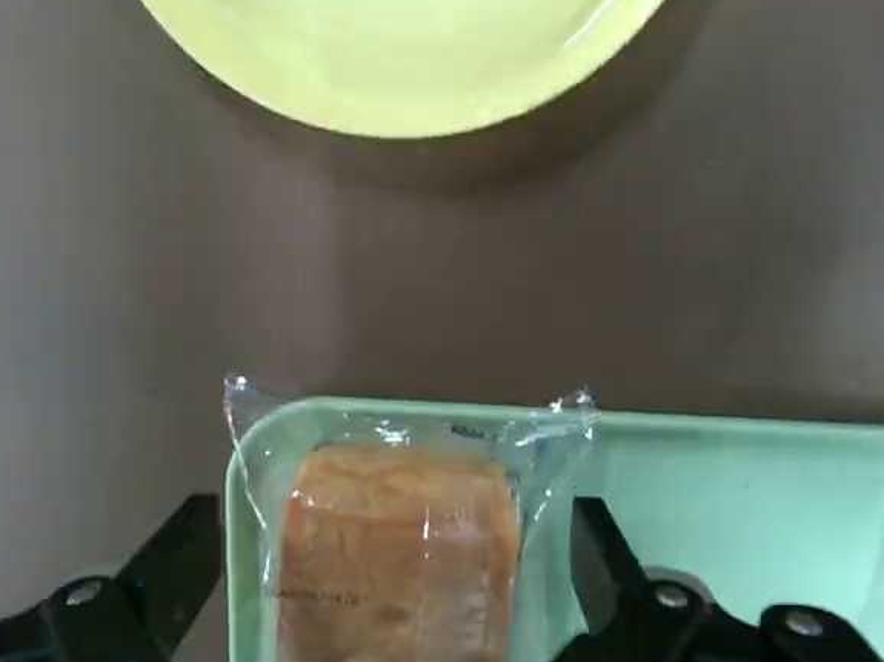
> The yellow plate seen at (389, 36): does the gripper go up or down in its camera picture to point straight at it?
up
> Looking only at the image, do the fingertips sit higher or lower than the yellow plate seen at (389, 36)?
lower
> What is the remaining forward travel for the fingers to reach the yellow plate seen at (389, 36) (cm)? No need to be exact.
around 5 cm
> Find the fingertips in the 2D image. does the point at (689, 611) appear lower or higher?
lower
